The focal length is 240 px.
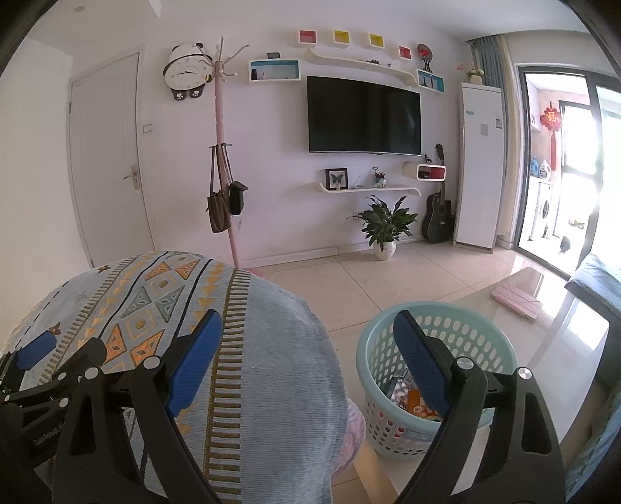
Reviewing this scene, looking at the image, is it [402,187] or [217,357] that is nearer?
[217,357]

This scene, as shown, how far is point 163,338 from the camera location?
23.5 centimetres

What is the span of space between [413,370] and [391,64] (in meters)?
2.301

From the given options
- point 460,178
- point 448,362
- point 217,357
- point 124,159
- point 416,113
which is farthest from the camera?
point 460,178

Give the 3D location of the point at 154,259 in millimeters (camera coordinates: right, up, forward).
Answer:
(-330, -16, 431)

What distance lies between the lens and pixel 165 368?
0.214 ft

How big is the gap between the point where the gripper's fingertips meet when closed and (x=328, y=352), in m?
0.121

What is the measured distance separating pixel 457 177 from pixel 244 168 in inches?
83.73

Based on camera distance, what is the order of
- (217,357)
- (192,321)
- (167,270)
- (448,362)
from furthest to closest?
(167,270) → (192,321) → (217,357) → (448,362)

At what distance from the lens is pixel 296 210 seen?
1.845m

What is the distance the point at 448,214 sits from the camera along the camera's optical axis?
2.149m

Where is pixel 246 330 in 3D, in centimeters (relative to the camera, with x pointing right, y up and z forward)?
(-7.2, -8.9, 25.6)

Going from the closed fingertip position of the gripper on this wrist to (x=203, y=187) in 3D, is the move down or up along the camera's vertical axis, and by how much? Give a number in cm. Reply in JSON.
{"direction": "up", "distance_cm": 51.0}

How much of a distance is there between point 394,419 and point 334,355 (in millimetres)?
109

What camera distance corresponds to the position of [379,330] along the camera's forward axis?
36.1 cm

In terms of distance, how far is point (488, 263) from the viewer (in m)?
1.779

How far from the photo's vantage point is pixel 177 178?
1507 millimetres

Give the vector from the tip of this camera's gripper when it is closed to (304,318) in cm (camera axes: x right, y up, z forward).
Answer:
(-0.7, -4.6, 15.8)

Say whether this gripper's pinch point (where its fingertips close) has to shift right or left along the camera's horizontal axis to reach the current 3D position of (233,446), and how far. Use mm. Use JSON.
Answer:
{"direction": "left", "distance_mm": 59}

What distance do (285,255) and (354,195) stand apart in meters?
0.761

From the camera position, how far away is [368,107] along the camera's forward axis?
1.607 metres

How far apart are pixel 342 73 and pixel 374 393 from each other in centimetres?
201.8

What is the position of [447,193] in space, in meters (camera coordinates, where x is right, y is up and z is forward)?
(1.446, 0.611, 2.156)

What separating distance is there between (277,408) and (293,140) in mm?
1745

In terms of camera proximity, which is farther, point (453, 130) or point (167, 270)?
point (453, 130)

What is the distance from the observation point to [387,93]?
5.209 ft

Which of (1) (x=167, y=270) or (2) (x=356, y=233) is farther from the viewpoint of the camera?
(2) (x=356, y=233)
